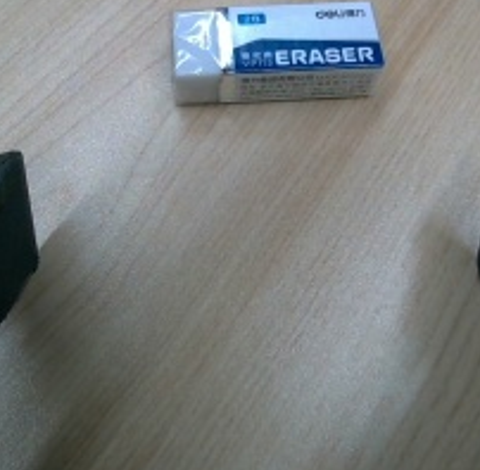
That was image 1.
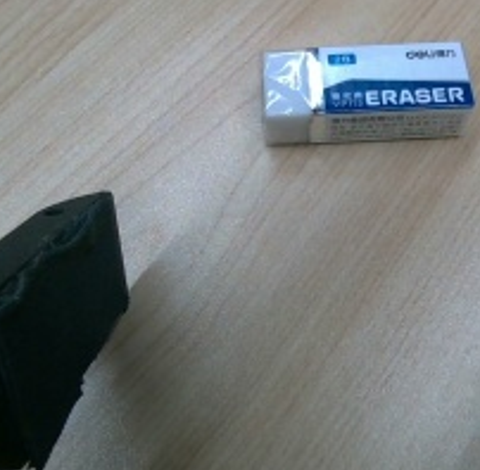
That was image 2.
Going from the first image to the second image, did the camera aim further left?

Yes.

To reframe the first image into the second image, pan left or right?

Left.

